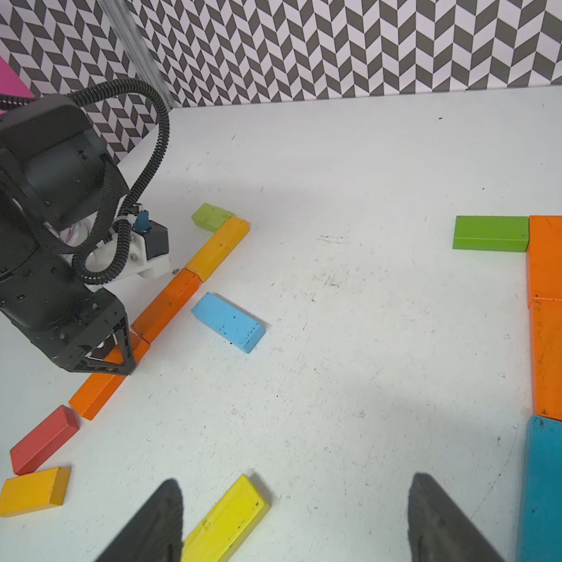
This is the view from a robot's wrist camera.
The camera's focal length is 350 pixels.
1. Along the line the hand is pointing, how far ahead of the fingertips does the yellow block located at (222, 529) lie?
8.7 centimetres
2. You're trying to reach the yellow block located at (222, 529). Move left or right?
Left
